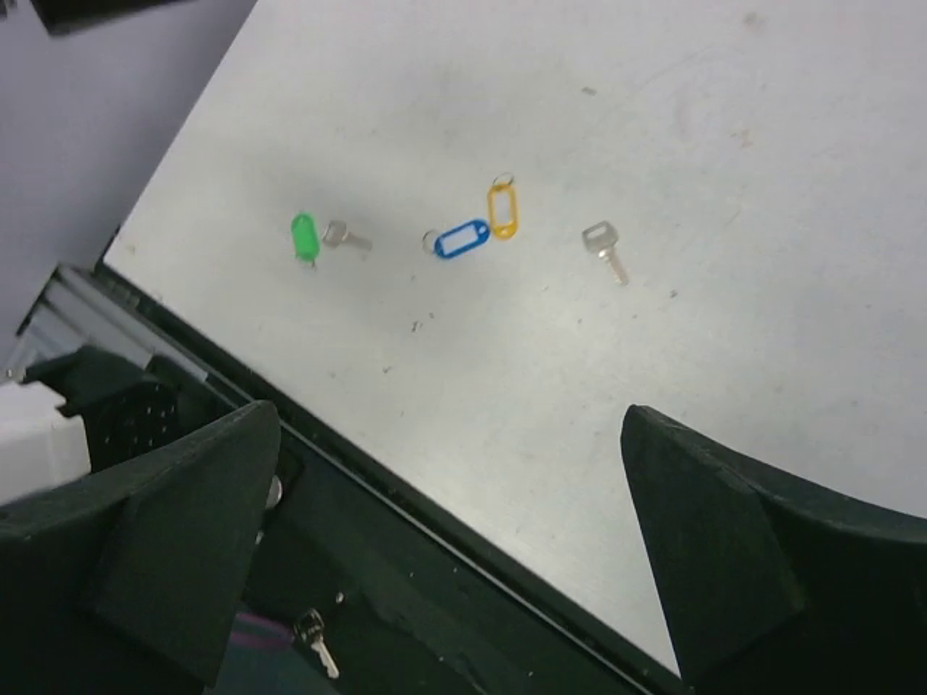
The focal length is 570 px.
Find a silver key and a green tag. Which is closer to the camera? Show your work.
Silver key: at (600, 239), depth: about 43.5 cm
Green tag: at (304, 225), depth: about 52.7 cm
Compare the depths: 43.5 < 52.7
Closer to the camera: silver key
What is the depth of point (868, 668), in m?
0.066
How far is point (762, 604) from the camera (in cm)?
8.3
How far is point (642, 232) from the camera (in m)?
0.426
